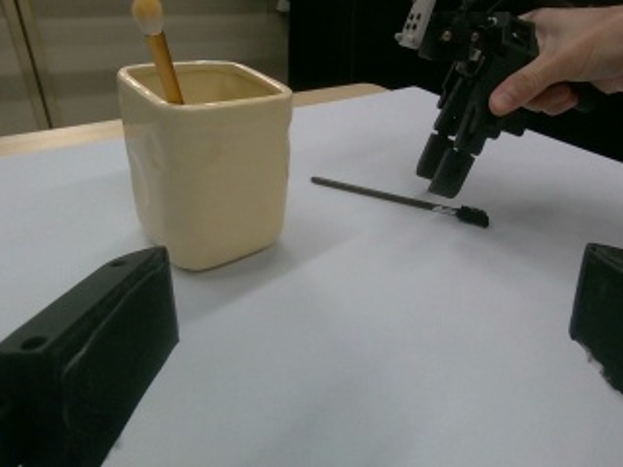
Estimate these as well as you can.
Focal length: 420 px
The range from the camera to the cup @ [207, 166] is 8.9 inches.
A string stretched from the brush @ [376, 195] to the wooden-handled stick @ [156, 49] would measure 9.1 inches.
When pixel [324, 133] and the wooden-handled stick @ [156, 49] are compared by camera distance, the farther is pixel [324, 133].
Ranking pixel [347, 57] and the brush @ [376, 195] by depth, the farther comes out as pixel [347, 57].
Looking at pixel [298, 51] and pixel [524, 26], the one further back is pixel [298, 51].
The estimated depth of pixel [390, 347] from the camera is 9.4 inches.
As the crow flies, pixel [347, 57] to the cup @ [207, 166] is 56.0 inches.
